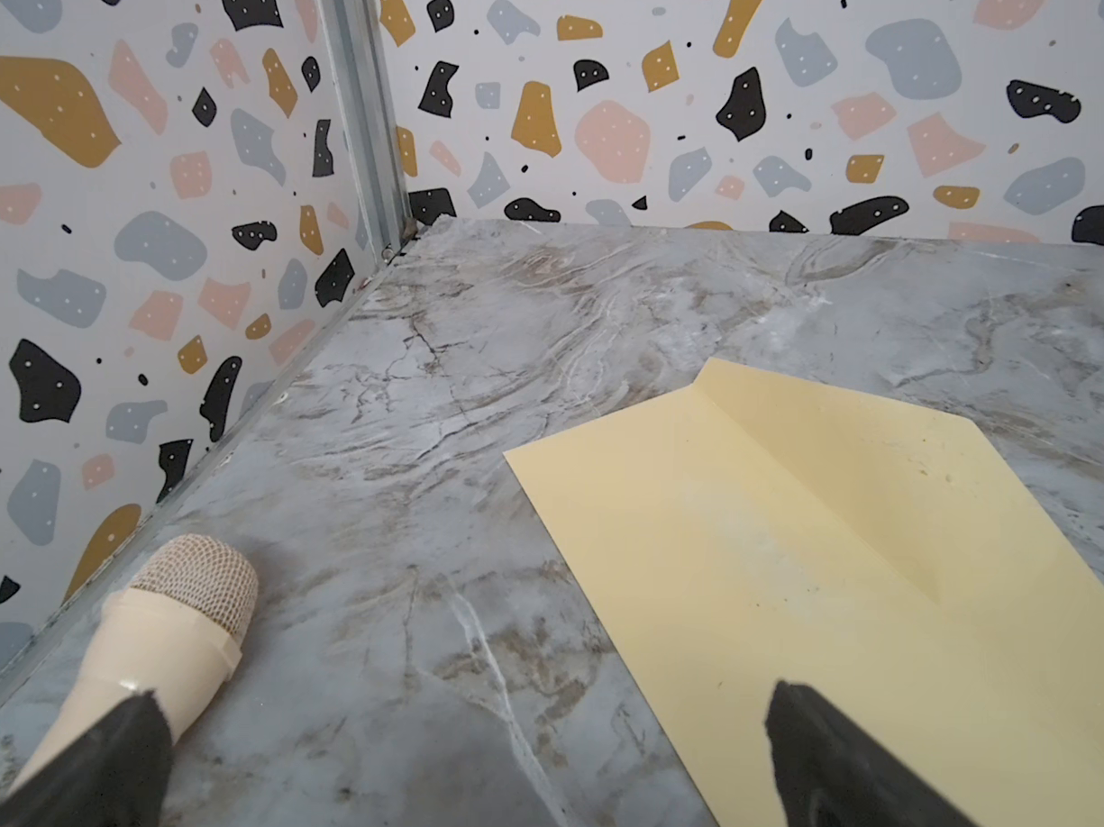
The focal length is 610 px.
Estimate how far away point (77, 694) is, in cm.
18.8
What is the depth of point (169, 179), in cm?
36.3
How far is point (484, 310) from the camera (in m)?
0.41
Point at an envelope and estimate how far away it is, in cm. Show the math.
Location: (879, 612)
Endpoints: (701, 793), (1050, 518)
Size in pixels = sqrt((1050 - 701)^2 + (793 - 518)^2) = 444 px
Actual size ≈ 14.5 cm
Distance = focal length * actual size / size in pixels = 610 * 14.5 / 444 = 19.9 cm
